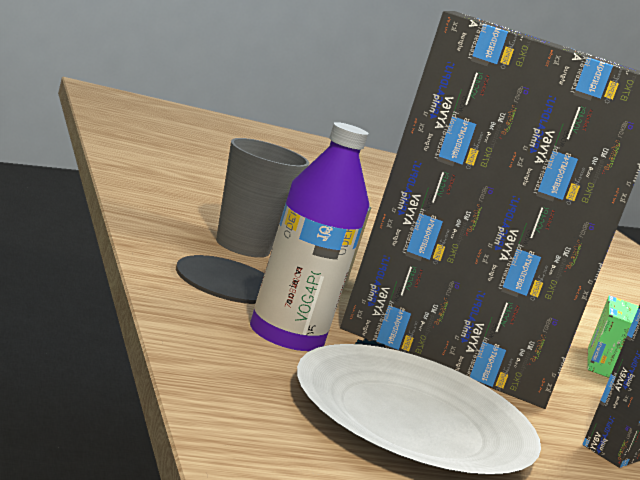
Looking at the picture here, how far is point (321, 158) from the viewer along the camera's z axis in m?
0.893

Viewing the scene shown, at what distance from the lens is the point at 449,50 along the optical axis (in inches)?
36.05

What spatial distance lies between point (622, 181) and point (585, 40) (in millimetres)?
3756

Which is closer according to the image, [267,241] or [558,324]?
[558,324]

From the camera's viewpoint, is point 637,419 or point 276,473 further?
point 637,419

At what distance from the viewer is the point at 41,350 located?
214.5 cm

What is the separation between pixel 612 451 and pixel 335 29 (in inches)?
117.69

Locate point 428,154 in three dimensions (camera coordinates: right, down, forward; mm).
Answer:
(94, -74, 938)

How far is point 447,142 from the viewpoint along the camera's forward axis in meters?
0.932

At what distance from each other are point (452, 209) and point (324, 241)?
0.419 feet

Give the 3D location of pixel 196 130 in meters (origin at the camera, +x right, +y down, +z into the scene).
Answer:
(-0.182, -0.161, 1.591)

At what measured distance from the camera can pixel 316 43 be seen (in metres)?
3.708

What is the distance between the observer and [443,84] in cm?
92.3

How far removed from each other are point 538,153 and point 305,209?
204mm

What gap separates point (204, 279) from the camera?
1.000 metres

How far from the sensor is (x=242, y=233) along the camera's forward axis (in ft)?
3.619

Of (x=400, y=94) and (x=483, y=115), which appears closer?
(x=483, y=115)
